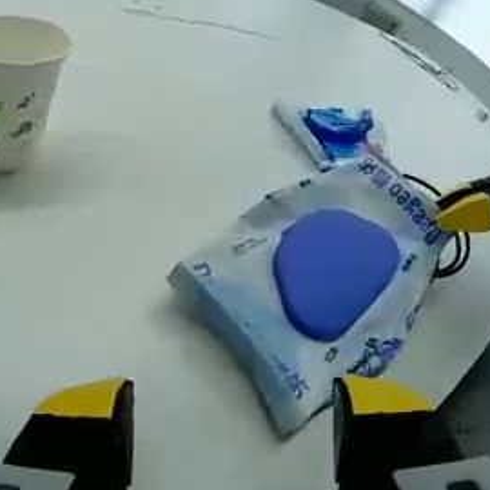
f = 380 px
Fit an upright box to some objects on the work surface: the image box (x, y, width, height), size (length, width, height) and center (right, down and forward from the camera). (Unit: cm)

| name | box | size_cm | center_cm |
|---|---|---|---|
| small blue tissue pack | [169, 154, 279, 283] | [19.9, 13.0, 4.9] | [6.2, 1.4, 24.1] |

